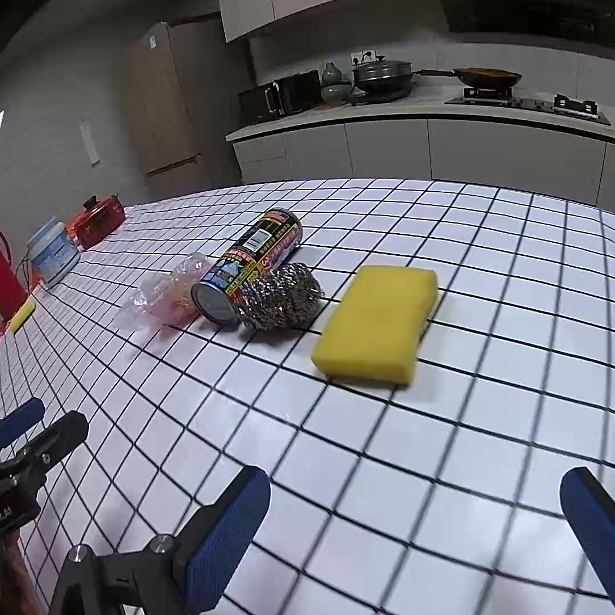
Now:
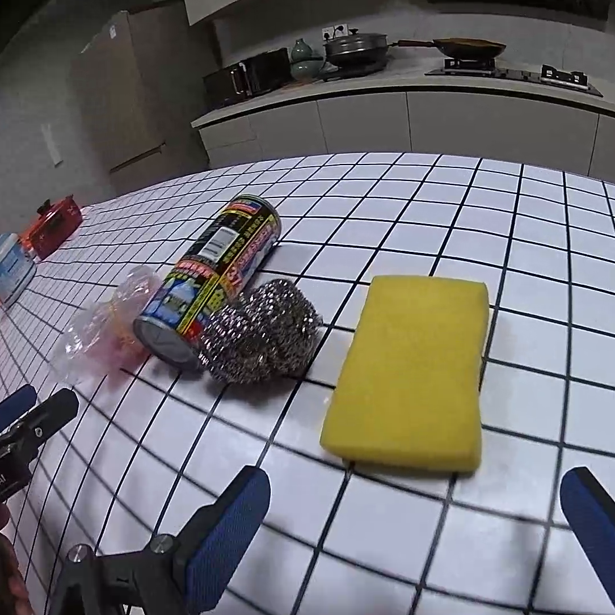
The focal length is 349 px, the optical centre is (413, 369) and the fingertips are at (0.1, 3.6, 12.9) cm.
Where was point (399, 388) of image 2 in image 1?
[363, 327]
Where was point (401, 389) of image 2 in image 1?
[364, 328]
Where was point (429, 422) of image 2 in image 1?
[377, 346]
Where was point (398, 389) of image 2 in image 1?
[362, 328]
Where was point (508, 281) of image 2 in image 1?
[460, 273]
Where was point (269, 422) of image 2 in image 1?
[281, 355]
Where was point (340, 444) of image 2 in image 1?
[320, 357]
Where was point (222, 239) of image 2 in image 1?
[259, 237]
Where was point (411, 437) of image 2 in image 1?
[365, 354]
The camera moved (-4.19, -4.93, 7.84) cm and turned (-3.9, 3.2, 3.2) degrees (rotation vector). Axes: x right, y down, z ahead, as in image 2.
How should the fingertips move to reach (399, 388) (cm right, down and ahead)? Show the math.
In image 1: (363, 327)
Lens distortion: small
Corrected for the turn = (363, 327) rotated by (3.9, -3.2, -3.2) degrees = (339, 306)
Parallax in y = 306 - 388 = -82 px
Pixels from centre = 306 - 369 = -63 px
Depth = (focal length × move down - pixels from centre × move ahead) / parallax = (349 × (-4.93) - (-63) × 7.84) / (-82) = (-1720.57 - (-493.92)) / (-82) = -1226.65 / (-82) = 15.0 cm
Right of the camera = (x - centre x) × depth / focal length = (399 - 413) × 15.0 / 349 = -0.6 cm
Down from the camera = (y - centre y) × depth / focal length = (388 - 369) × 15.0 / 349 = 0.8 cm
Offset = (right, down, depth) - fingertips = (-0.6, 0.8, 15.0) - (0.1, 3.6, 12.9) = (-0.7, -2.8, 2.1) cm
Between the fingers? no
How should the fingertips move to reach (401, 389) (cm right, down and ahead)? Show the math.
In image 1: (364, 328)
Lens distortion: small
Corrected for the turn = (364, 328) rotated by (3.9, -3.2, -3.2) degrees = (340, 307)
Parallax in y = 307 - 389 = -82 px
Pixels from centre = 307 - 369 = -62 px
Depth = (focal length × move down - pixels from centre × move ahead) / parallax = (349 × (-4.93) - (-62) × 7.84) / (-82) = (-1720.57 - (-486.08)) / (-82) = -1234.49 / (-82) = 15.1 cm
Right of the camera = (x - centre x) × depth / focal length = (401 - 413) × 15.1 / 349 = -0.5 cm
Down from the camera = (y - centre y) × depth / focal length = (389 - 369) × 15.1 / 349 = 0.9 cm
Offset = (right, down, depth) - fingertips = (-0.5, 0.9, 15.1) - (0.1, 3.6, 12.9) = (-0.6, -2.7, 2.2) cm
Between the fingers? no
